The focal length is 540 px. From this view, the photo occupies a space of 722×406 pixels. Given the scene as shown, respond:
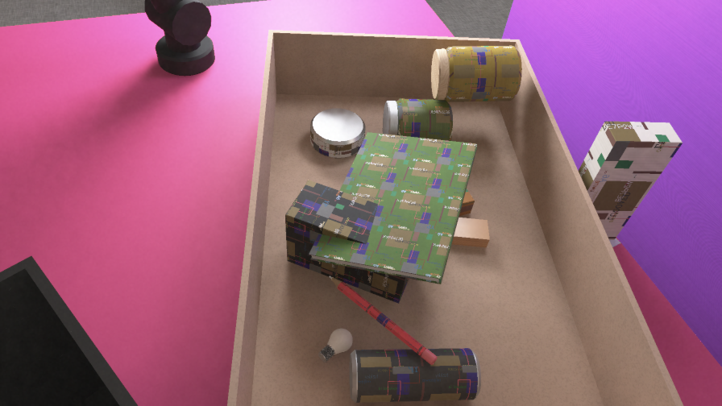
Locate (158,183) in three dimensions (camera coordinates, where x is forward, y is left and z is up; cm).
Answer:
(76.3, 28.9, 2.8)

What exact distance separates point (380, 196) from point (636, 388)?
33.7 cm

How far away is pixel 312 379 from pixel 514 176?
441mm

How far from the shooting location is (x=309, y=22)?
1.076 metres

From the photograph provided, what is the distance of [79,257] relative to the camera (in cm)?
67.2

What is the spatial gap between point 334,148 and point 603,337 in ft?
1.432

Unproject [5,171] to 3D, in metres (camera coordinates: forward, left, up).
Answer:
(0.756, 0.502, 0.045)

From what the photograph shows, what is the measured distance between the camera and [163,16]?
33.80 inches

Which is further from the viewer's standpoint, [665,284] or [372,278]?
[665,284]

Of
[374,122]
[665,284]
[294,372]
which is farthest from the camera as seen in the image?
[665,284]

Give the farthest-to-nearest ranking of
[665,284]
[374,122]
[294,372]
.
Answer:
[665,284], [374,122], [294,372]

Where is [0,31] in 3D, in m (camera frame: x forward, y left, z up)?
(0.978, 0.658, 0.314)

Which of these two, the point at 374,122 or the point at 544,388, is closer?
the point at 544,388

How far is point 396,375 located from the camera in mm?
545

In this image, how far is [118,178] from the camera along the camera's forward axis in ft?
2.505

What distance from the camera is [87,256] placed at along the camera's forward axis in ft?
2.210

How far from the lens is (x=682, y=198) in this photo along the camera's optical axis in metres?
0.994

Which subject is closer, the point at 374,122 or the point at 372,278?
the point at 372,278

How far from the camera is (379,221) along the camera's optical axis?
2.037 ft

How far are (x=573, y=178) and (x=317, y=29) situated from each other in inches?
24.19

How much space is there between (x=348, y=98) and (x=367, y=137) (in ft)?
0.693

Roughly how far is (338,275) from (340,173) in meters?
0.189

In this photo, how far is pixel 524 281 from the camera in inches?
27.37
